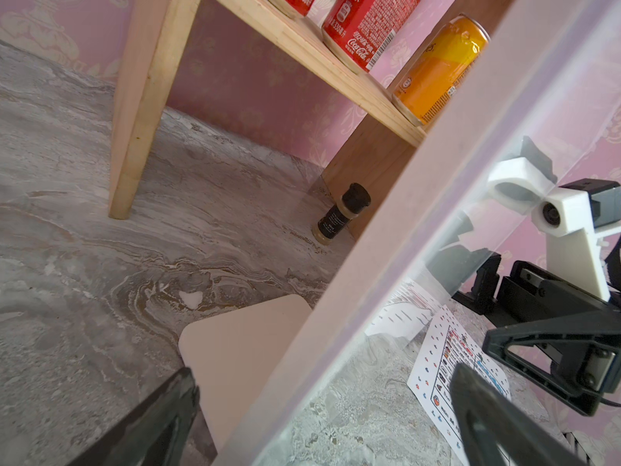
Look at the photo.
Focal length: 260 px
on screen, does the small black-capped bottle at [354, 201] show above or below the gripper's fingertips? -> In the shot, the small black-capped bottle at [354, 201] is above the gripper's fingertips.
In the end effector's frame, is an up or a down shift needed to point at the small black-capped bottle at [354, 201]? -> Shift down.
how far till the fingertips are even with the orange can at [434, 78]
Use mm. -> About 304 millimeters.
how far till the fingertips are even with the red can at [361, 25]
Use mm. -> About 233 millimeters.
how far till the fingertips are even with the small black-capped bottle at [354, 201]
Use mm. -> About 309 millimeters.
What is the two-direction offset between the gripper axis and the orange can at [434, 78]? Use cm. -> You'd move 13.6 centimeters to the right and 9.8 centimeters up.
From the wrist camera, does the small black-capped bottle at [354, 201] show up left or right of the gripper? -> The answer is right.
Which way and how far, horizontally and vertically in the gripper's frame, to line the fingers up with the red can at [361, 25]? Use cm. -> To line the gripper up with the red can at [361, 25] in its own frame, it should move 3.5 centimeters to the right and 13.7 centimeters up.
